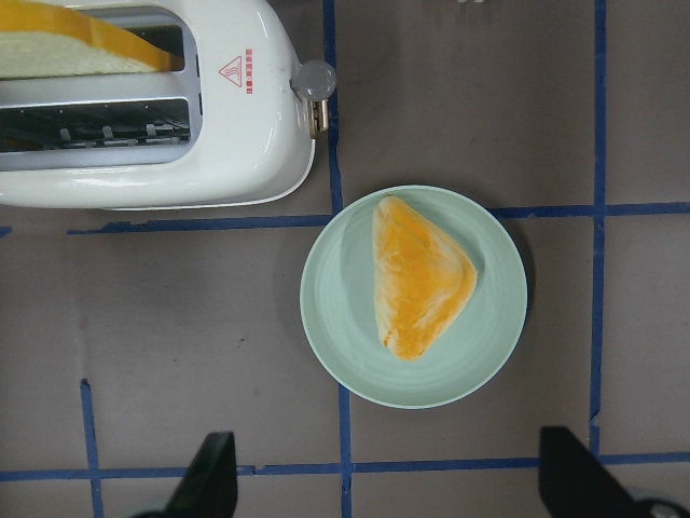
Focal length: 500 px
**How far are the tips of the gripper jaws from the pale green plate @ (333, 314)?**
300 millimeters

